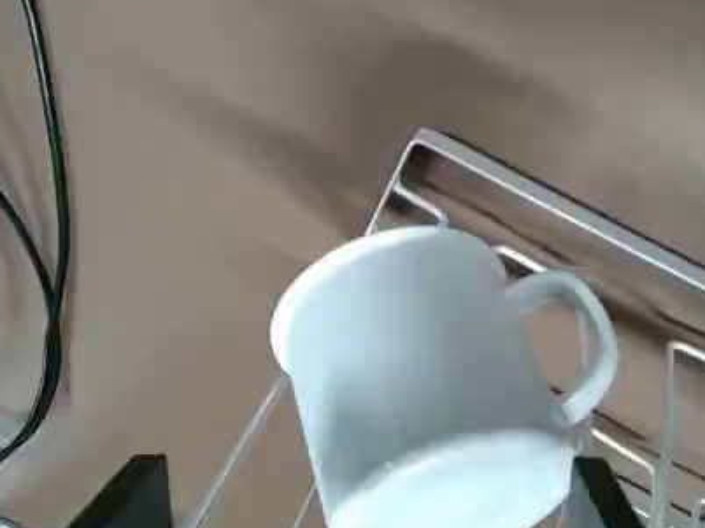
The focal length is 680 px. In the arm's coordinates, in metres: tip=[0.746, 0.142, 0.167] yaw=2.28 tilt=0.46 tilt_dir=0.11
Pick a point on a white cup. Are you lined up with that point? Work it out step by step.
White cup: at (434, 404)
Spot straight below the gripper: (373, 467)
Error right in the image ≈ 0.011 m
Error up in the image ≈ 0.010 m
Image right, in the arm's axes = (cos(yaw), sin(yaw)) = (cos(2.28), sin(2.28)) = (-0.651, 0.759)
Image up, in the arm's axes = (-sin(yaw), cos(yaw)) = (-0.759, -0.651)
Move = error right × image right + error up × image up = 0.011 × (-0.651, 0.759) + 0.010 × (-0.759, -0.651) = (-0.015, 0.002) m
Target = tip + move = (0.746, 0.142) + (-0.015, 0.002) = (0.731, 0.144) m
Length of the move = √((-0.015)² + 0.002²) = 0.015 m
Lined up (within 0.02 m)? 0.015 < 0.02, so yes
